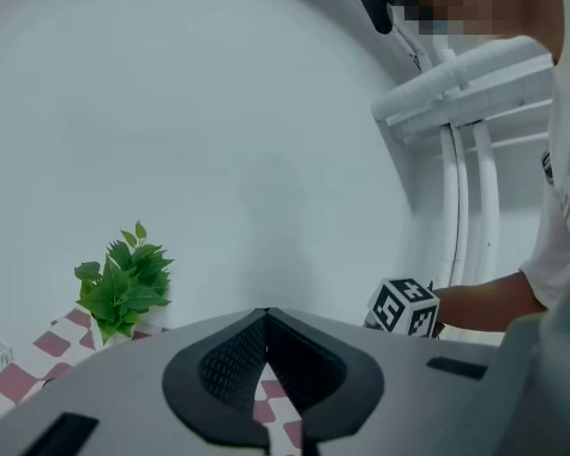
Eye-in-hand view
Checking the point at (396, 216) against the point at (263, 173), the one with less depth is the point at (263, 173).
Going straight from the point at (396, 216) to the point at (324, 259) covers 598 mm.
The actual distance between the point at (270, 102) and the point at (263, 173) is close to 295 mm.
The range from the camera to the point at (270, 102) is 610 mm.
Of the two, the point at (211, 159) and the point at (324, 259), the one nearest the camera is the point at (211, 159).
From the lens, the point at (162, 309) is about 453 mm away.
Along the camera's viewing axis, the point at (279, 183) is 630 mm out.
Going straight from the point at (211, 159) to the point at (279, 183) covers 243 mm.
